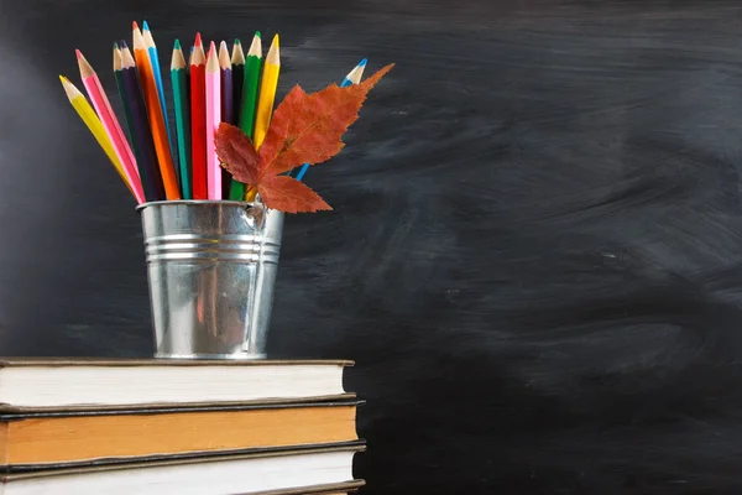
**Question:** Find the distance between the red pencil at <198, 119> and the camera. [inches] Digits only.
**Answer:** 28.6

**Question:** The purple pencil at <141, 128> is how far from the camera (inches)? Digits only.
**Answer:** 28.8

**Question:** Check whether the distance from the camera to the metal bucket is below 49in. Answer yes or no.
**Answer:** Yes.

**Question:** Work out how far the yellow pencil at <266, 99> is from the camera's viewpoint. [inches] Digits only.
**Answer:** 28.9

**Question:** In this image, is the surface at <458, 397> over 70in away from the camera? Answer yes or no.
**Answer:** No.

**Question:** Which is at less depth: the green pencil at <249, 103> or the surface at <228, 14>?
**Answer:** green pencil at <249, 103>

